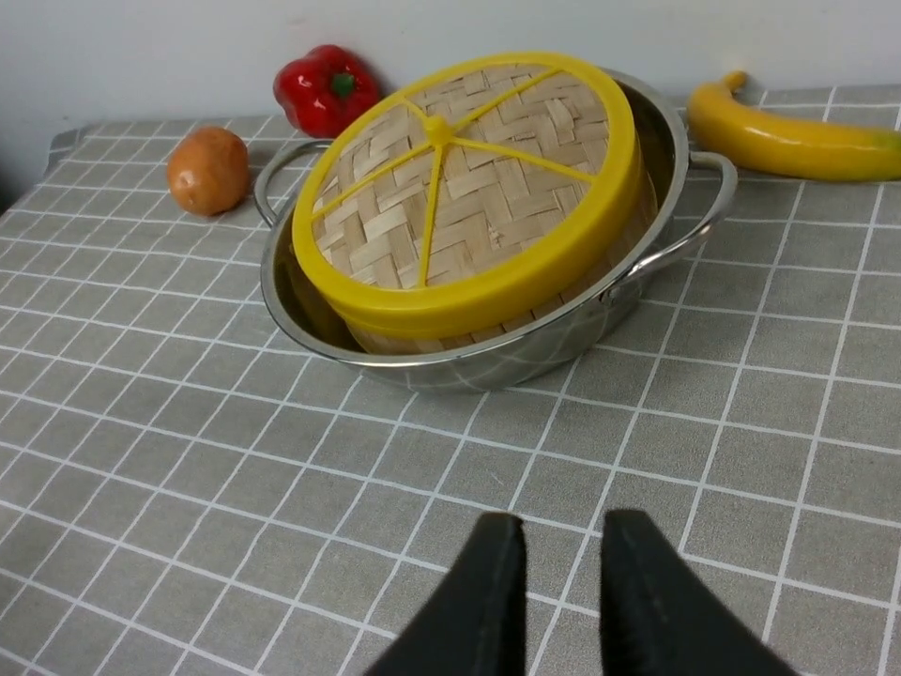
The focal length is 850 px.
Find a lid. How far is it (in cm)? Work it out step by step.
Pixel: (468, 195)
Opposite edges: (303, 269), (634, 127)
Apparent size = √((634 - 303)² + (269 - 127)²) = 360 px
Physical size ≈ 21.9 cm
Distance = focal length · physical size / apparent size = 850 · 21.9 / 360 = 51.7 cm
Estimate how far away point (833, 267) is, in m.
0.497
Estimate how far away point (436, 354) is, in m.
0.468
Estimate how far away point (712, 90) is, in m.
0.598
